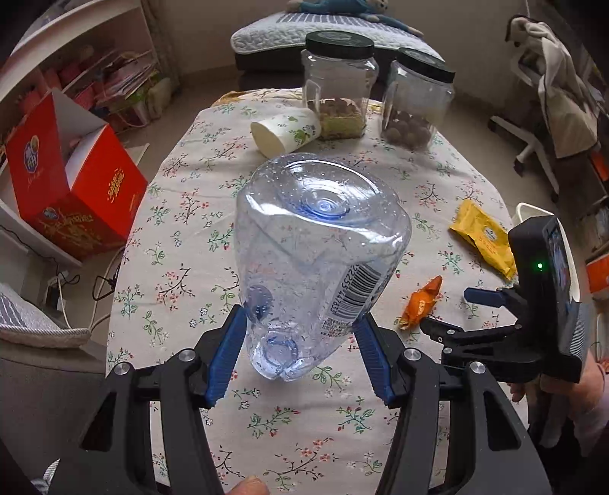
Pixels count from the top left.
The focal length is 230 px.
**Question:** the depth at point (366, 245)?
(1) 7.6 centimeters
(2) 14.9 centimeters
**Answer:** (1) 7.6 centimeters

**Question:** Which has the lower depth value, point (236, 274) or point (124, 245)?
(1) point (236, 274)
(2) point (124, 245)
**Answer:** (1) point (236, 274)

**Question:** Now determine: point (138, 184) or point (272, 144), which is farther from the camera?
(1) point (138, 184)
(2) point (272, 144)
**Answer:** (1) point (138, 184)

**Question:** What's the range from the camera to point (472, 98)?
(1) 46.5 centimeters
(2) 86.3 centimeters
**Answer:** (2) 86.3 centimeters

